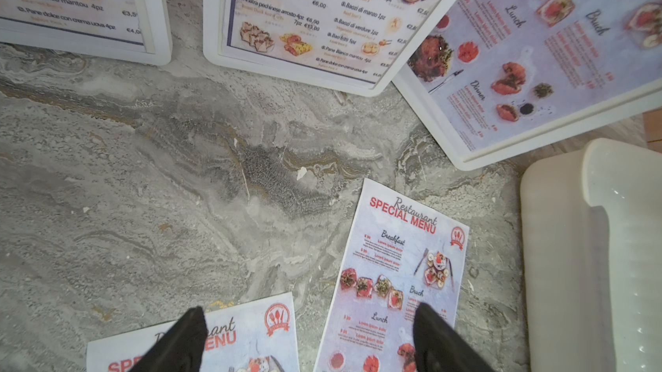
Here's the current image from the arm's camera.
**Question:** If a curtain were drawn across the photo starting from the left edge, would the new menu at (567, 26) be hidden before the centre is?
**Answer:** No.

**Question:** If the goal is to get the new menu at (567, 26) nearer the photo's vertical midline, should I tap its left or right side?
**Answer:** Right.

